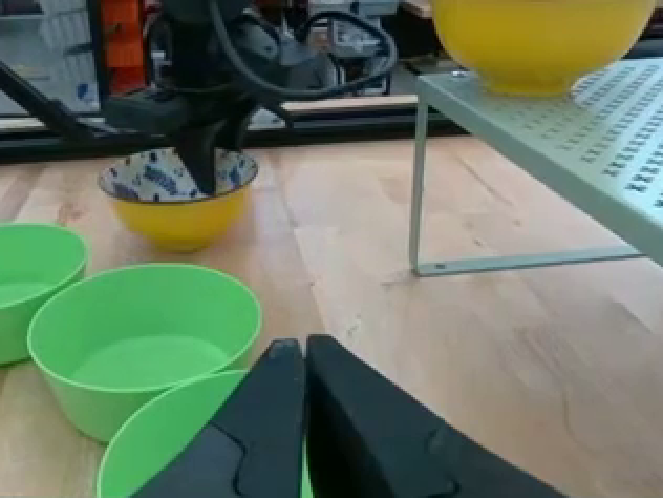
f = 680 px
Operator: What distance separates the surface at x=254, y=129 from the camera?
Robot: 72.7 centimetres
Operator: The surface at x=334, y=383 is less than 7 centimetres from camera, true? (yes/no)
Robot: no
Operator: Need depth of the surface at x=246, y=351 from the camera.
Robot: 33.5 centimetres
Operator: Distance from camera to the surface at x=129, y=379: does it exceed 20 centimetres? (yes/no)
Robot: yes
Operator: closer to camera: the surface at x=506, y=131 or the surface at x=257, y=438?
Robot: the surface at x=257, y=438
Operator: What's the depth to the surface at x=580, y=375?
Robot: 39.0 centimetres
